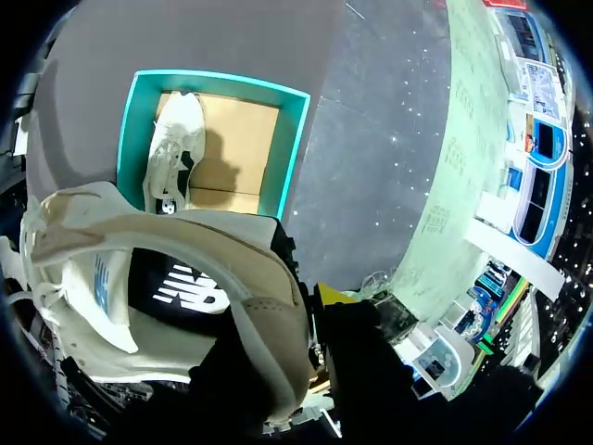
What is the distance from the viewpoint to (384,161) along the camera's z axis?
154.1 centimetres

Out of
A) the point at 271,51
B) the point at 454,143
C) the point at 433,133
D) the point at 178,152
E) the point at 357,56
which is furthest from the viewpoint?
the point at 454,143

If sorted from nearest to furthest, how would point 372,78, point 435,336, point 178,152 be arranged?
point 178,152 → point 372,78 → point 435,336

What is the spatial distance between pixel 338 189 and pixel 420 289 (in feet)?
9.13

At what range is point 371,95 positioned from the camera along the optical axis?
4.153ft

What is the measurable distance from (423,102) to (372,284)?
6.914ft

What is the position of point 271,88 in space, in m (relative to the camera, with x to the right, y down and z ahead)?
(-0.047, -0.197, 0.264)

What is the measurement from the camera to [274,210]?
0.36 meters

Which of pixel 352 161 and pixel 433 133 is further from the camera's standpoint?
pixel 433 133

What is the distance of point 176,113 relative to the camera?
0.28 metres

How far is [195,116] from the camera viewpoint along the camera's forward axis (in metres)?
0.30

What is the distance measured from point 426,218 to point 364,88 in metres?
1.72

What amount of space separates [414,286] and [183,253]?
11.312ft

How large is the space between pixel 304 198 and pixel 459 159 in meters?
2.37

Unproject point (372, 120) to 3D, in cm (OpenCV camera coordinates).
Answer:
(57.0, -73.5, 135.4)

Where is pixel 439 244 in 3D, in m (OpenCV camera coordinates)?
(2.186, 0.488, 2.505)

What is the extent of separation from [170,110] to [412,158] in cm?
194.6

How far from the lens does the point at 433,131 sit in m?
1.62

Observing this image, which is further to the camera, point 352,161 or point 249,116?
point 352,161

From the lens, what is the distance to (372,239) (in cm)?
182.6

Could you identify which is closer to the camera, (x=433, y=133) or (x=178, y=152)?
(x=178, y=152)

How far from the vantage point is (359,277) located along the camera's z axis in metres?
1.98

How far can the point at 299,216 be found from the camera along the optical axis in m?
1.44
